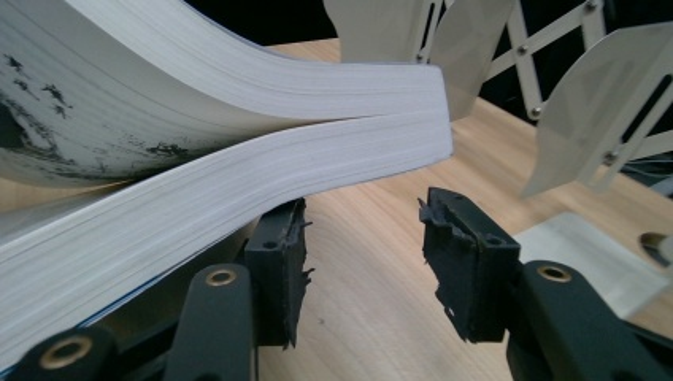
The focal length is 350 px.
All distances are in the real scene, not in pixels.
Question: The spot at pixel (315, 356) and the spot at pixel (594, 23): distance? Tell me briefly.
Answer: Estimated: 0.317 metres.

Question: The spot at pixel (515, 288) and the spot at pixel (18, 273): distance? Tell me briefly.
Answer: Estimated: 0.096 metres.

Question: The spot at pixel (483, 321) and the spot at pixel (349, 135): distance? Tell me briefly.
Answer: Estimated: 0.056 metres.

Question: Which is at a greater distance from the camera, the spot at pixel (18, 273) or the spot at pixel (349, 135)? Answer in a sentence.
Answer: It's the spot at pixel (349, 135).

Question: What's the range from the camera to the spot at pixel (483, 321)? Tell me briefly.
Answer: 0.076 metres.

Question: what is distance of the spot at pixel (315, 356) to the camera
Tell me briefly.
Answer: 0.195 metres or so.

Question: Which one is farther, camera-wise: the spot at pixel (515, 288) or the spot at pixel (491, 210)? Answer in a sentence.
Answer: I'd go with the spot at pixel (491, 210).

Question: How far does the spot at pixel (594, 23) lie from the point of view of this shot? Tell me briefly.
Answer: Looks like 0.266 metres.

